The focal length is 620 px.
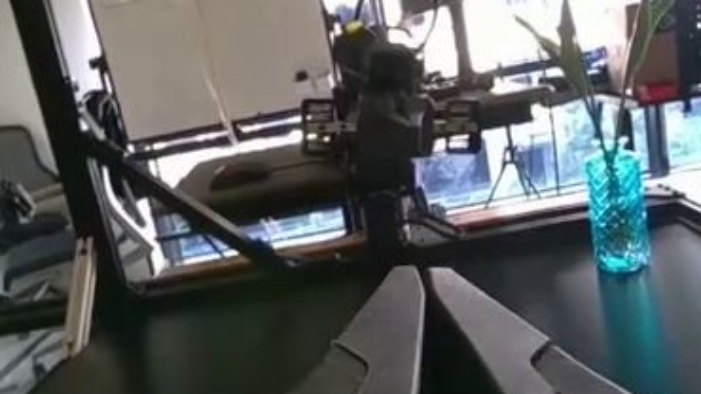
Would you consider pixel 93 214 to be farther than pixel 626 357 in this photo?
Yes

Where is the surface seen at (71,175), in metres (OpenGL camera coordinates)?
(-0.339, 0.027, -0.761)

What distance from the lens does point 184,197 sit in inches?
30.41

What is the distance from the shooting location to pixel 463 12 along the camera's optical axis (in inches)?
49.95

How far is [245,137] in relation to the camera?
3383 millimetres

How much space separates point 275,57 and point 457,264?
107.66 inches

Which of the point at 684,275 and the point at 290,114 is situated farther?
the point at 290,114

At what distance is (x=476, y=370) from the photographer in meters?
0.073

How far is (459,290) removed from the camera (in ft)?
0.305

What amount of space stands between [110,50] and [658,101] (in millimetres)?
2640

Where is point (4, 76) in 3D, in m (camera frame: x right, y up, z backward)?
(-1.974, 0.690, -3.573)

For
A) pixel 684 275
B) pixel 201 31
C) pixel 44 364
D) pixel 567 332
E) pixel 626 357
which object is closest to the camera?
pixel 626 357

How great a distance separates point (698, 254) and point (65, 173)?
28.71 inches

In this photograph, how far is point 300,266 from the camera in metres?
0.783

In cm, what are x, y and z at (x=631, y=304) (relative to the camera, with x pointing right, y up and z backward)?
(25.7, -9.8, -55.2)

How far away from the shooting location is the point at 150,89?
10.766 ft

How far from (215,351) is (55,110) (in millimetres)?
353

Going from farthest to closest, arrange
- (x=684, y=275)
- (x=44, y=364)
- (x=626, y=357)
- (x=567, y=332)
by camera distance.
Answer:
1. (x=44, y=364)
2. (x=684, y=275)
3. (x=567, y=332)
4. (x=626, y=357)

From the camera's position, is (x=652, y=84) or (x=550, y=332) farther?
(x=652, y=84)

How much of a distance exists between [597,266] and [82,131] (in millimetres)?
615

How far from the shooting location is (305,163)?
123.2cm

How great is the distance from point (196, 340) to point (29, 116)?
3470 millimetres

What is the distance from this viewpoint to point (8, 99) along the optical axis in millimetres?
3604
